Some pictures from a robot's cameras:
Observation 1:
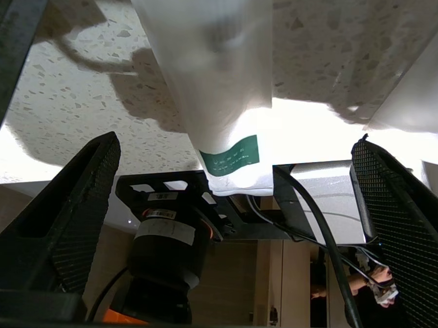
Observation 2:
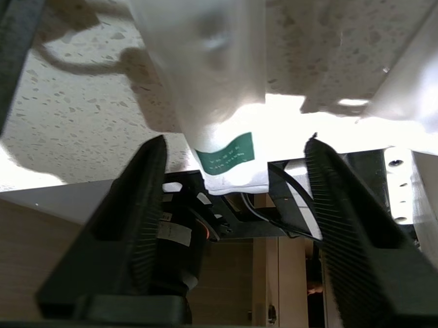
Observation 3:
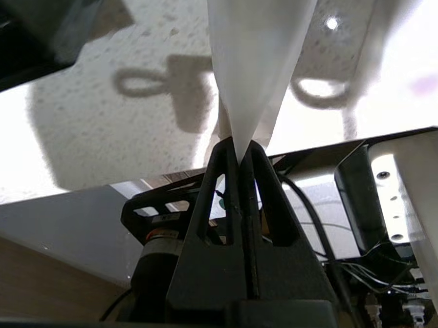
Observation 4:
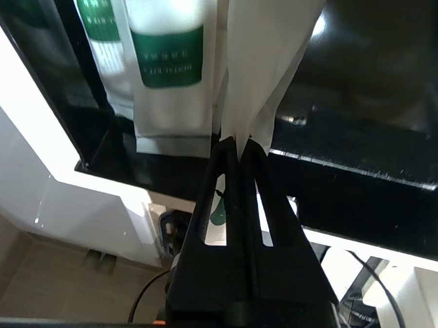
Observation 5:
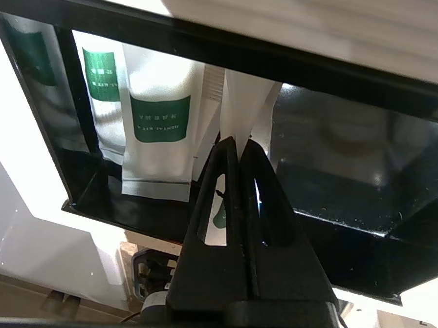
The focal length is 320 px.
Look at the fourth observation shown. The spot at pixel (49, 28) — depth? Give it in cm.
12.3
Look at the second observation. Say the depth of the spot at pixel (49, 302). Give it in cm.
6.7
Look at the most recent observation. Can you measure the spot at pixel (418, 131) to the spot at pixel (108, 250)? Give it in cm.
93.0
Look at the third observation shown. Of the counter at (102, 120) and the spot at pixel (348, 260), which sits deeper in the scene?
spot at pixel (348, 260)
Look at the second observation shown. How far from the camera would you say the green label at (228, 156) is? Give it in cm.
15.1
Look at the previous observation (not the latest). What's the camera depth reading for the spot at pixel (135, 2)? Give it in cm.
10.2
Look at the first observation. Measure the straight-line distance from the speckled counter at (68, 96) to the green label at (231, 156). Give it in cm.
7.8
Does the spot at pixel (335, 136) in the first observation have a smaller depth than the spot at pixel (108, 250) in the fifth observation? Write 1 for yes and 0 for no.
1
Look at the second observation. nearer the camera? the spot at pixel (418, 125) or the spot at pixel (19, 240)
spot at pixel (418, 125)
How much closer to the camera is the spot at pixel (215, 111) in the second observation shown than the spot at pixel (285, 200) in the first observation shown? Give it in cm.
20.9
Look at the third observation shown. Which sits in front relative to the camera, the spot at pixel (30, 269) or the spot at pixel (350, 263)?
spot at pixel (350, 263)
